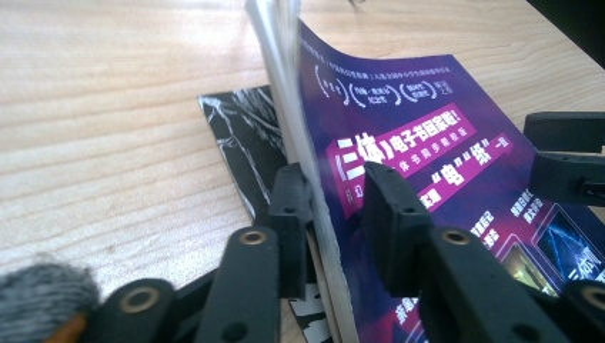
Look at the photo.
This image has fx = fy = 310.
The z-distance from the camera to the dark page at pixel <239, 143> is 13.1 centimetres.
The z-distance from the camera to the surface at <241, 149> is 13.0 centimetres.
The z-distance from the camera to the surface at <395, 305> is 9.0 centimetres.
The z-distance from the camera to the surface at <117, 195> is 10.6 centimetres.
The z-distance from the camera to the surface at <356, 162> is 12.1 centimetres.
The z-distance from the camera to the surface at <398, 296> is 7.8 centimetres.
